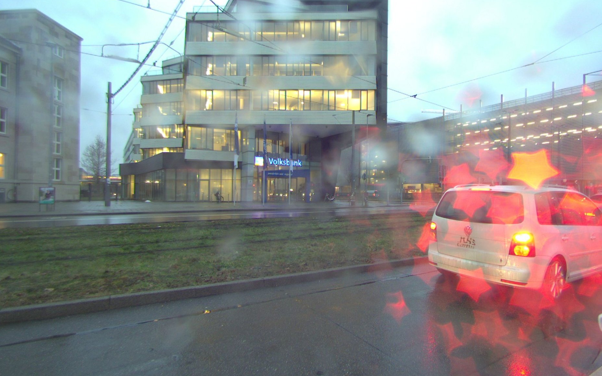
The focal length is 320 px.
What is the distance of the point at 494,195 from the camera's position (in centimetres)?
466

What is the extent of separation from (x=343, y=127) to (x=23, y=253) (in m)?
33.7

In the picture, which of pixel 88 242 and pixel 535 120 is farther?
pixel 535 120

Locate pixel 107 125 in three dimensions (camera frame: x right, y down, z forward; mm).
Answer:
(-14426, -4524, 24050)

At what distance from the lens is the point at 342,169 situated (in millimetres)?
46176

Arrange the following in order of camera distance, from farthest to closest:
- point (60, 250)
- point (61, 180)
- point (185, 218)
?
point (61, 180) → point (185, 218) → point (60, 250)

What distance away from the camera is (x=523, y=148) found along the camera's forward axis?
74.6m

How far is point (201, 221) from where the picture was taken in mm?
13605

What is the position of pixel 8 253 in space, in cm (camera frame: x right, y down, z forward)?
(-594, 128, 655)

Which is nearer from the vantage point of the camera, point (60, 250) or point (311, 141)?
point (60, 250)

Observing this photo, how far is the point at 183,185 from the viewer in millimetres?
38400

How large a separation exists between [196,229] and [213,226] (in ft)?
2.64

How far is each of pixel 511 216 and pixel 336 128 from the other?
35.2 m

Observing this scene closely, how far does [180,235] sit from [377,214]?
11.8 meters

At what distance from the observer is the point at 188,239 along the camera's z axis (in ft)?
28.3

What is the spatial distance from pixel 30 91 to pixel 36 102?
851 mm

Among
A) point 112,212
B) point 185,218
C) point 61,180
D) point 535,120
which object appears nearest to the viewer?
point 185,218

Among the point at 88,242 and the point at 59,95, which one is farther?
the point at 59,95

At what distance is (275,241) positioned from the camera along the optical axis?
8.13m

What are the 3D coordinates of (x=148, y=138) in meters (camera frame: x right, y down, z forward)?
(-25.81, -8.12, 54.34)

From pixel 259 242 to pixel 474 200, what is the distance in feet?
16.9

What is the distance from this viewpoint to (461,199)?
5.01 meters

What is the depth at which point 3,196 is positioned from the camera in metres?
25.9
